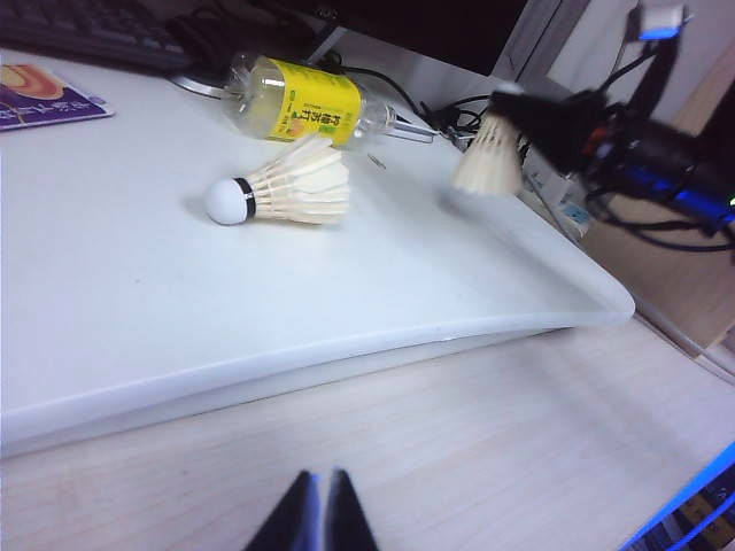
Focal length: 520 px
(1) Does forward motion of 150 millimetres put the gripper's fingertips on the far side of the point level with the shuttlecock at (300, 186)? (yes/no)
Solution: no
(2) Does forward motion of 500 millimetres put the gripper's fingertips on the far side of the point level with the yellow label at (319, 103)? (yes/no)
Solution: yes
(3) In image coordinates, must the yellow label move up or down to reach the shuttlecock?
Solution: down
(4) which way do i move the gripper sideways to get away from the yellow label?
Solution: right
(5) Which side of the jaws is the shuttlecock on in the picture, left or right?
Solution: left
